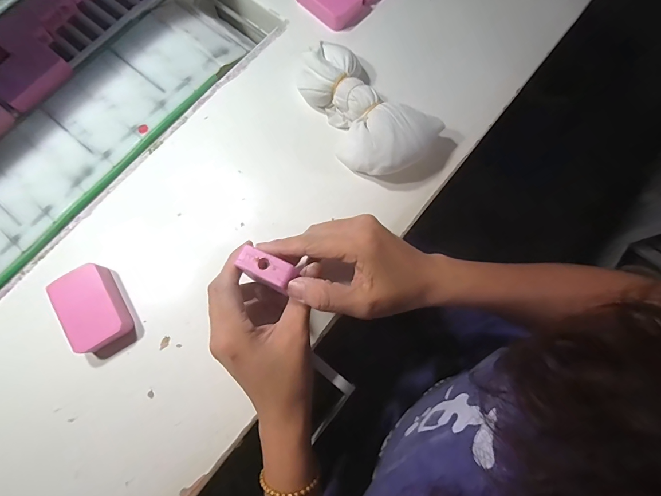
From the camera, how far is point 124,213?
34.3 cm

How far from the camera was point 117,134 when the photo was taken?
35.5 cm

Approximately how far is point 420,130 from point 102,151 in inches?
12.39

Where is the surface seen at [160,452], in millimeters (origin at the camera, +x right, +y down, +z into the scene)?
(-145, 175, 297)

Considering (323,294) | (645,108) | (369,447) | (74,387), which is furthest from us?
(645,108)

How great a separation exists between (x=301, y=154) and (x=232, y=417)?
262mm

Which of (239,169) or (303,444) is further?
(239,169)

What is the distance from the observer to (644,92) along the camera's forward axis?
0.980 m

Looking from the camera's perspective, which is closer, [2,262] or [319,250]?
[319,250]

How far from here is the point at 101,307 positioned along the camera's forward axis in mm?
303

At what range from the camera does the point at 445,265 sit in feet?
0.941

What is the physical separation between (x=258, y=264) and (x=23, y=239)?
24.7 cm

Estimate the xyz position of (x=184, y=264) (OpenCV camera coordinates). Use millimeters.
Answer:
(-141, 16, 335)

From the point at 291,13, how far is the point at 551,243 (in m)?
1.089

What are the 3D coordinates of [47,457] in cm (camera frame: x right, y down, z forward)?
(-23.8, 17.7, 29.2)

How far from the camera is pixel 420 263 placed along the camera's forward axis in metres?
0.276

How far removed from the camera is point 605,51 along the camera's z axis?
102.4cm

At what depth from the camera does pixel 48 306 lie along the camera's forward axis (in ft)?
0.995

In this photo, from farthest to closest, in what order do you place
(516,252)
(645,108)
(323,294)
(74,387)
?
1. (516,252)
2. (645,108)
3. (74,387)
4. (323,294)

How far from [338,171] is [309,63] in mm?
115

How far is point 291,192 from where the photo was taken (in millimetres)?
358

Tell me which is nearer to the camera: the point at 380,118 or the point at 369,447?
the point at 380,118

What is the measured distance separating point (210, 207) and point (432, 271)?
222 mm
